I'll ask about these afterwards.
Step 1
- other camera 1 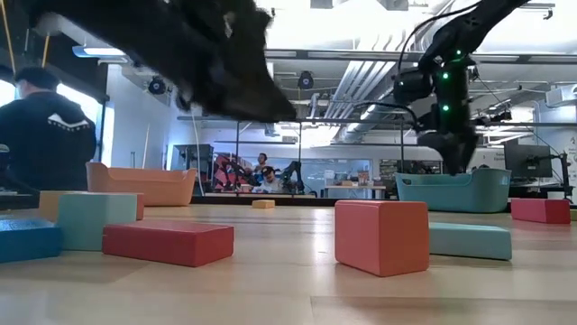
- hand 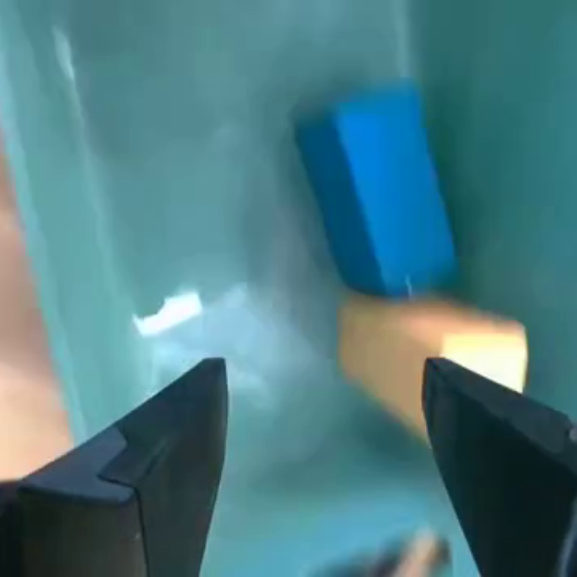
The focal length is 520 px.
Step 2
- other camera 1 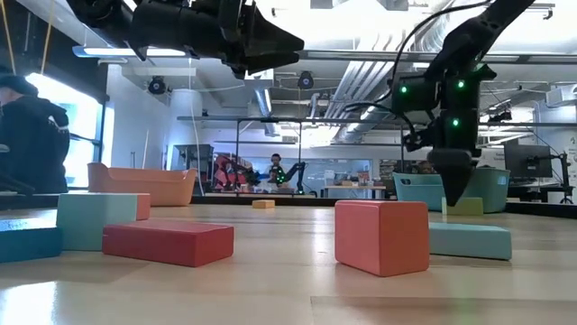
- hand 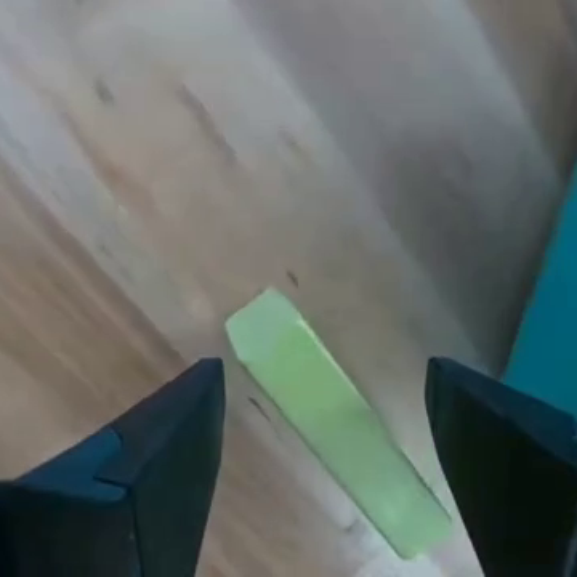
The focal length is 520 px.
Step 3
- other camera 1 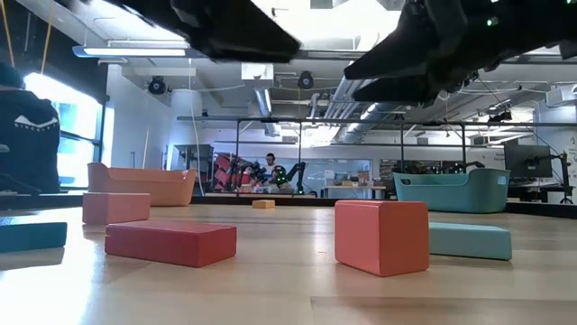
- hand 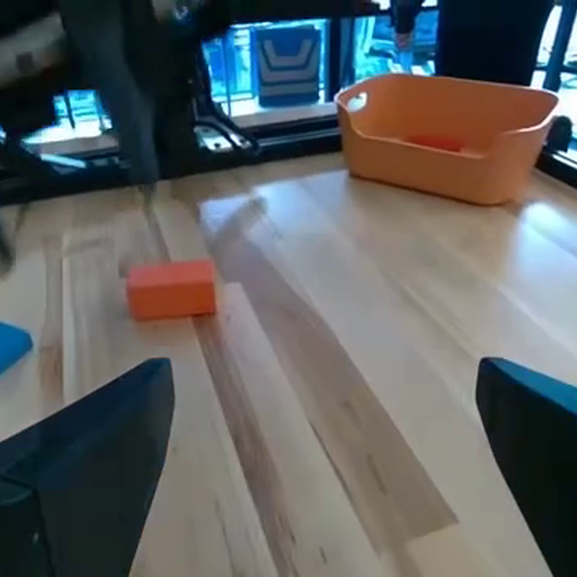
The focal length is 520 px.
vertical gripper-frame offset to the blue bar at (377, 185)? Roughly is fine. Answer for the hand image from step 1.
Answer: up by 29 mm
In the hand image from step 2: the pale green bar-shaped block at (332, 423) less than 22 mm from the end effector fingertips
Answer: yes
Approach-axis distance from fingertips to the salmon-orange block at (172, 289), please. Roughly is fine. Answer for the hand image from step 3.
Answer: 242 mm
